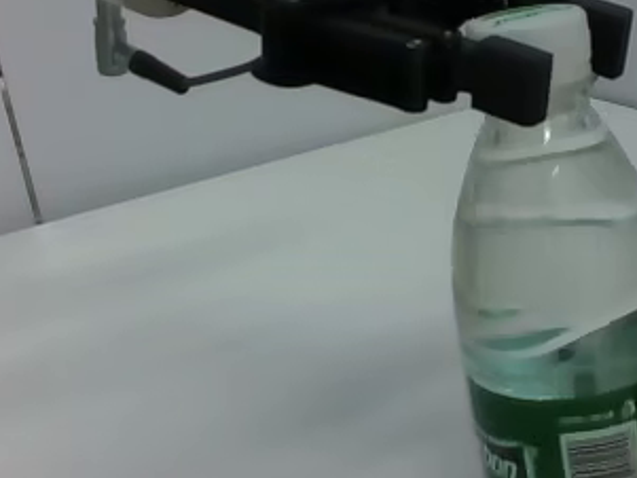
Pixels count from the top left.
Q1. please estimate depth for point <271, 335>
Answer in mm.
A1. 620

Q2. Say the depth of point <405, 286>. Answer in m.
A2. 0.649

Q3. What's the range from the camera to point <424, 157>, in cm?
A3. 86.7

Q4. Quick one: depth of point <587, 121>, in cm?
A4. 34.2

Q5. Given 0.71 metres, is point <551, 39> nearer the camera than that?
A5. yes

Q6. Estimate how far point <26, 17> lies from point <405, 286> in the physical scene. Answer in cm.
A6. 33.6

